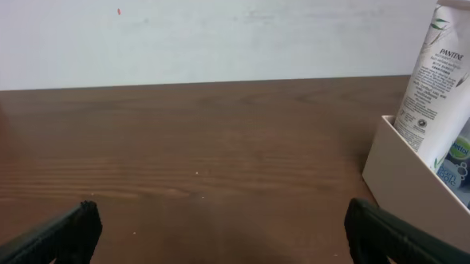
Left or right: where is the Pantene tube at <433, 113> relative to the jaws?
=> Right for the Pantene tube at <433, 113>.
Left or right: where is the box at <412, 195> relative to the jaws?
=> Right for the box at <412, 195>.
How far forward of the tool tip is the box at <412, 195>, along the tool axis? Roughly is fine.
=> 0.11 m along the approach axis.
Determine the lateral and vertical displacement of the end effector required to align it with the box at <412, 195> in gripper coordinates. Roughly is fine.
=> Go 0.18 m right and 0.09 m down.
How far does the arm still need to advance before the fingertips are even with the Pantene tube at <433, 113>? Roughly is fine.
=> Approximately 0.14 m.
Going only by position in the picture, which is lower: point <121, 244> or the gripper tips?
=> Point <121, 244> is lower in the picture.
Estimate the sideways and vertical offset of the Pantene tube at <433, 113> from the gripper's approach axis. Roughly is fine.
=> It's 0.19 m right and 0.02 m down.
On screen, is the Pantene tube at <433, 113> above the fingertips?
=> Yes.
